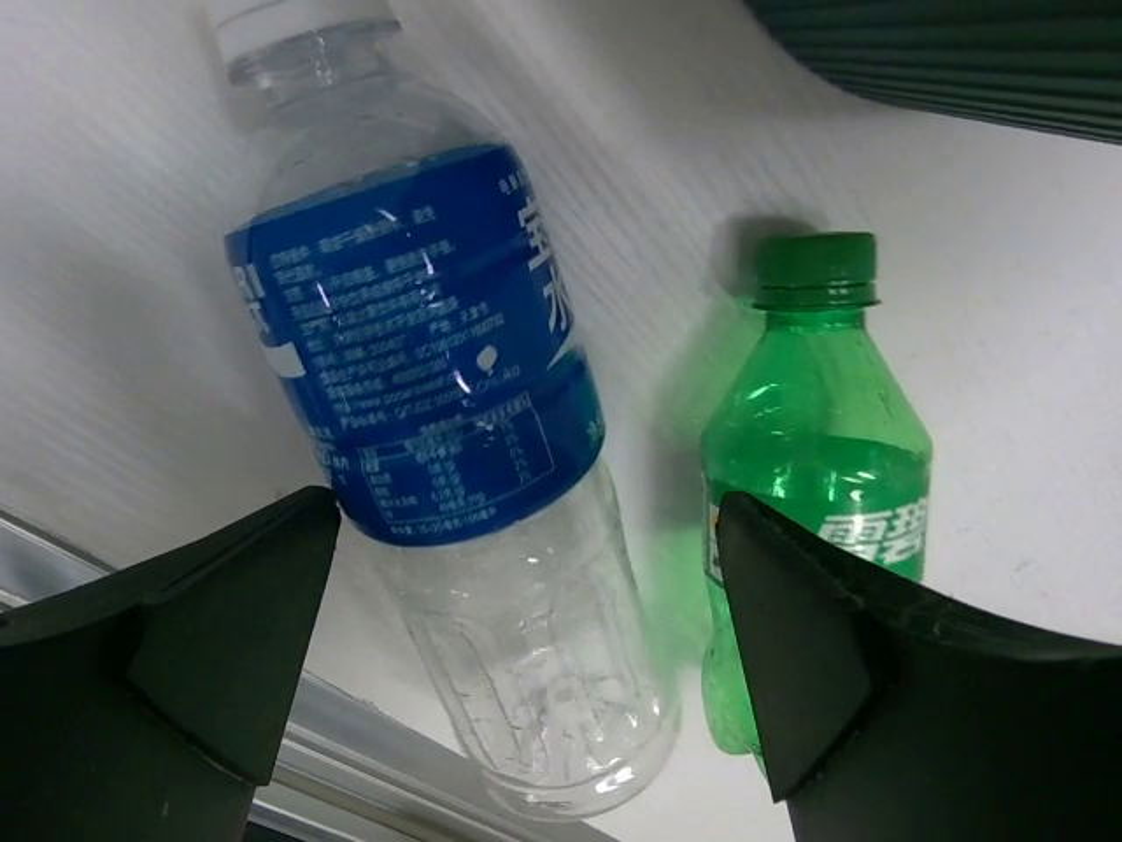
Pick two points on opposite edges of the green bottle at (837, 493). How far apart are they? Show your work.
Real size ≈ 5.6 cm
Edges: (707, 495), (928, 493)
Size in pixels = √((928 − 707)² + (495 − 493)²) = 221 px
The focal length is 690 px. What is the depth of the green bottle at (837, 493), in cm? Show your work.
Distance = focal length × real size ÷ size in pixels = 690 × 5.6 ÷ 221 = 17.5 cm
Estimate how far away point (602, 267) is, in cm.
18.7
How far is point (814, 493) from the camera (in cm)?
16.8
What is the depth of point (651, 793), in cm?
28.6
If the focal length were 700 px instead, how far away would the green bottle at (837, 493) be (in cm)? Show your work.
Distance = focal length × real size ÷ size in pixels = 700 × 5.6 ÷ 221 = 17.7 cm
